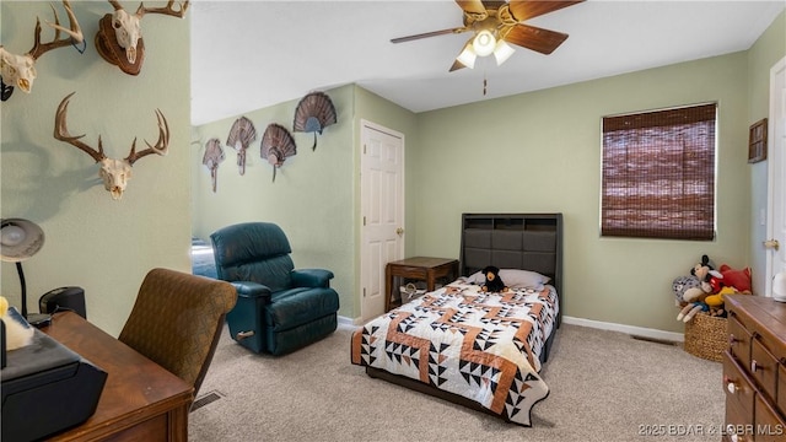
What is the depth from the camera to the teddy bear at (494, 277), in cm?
325.8
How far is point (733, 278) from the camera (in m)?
2.635
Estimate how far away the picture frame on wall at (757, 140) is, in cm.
255.9
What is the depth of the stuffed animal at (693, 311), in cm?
276.0
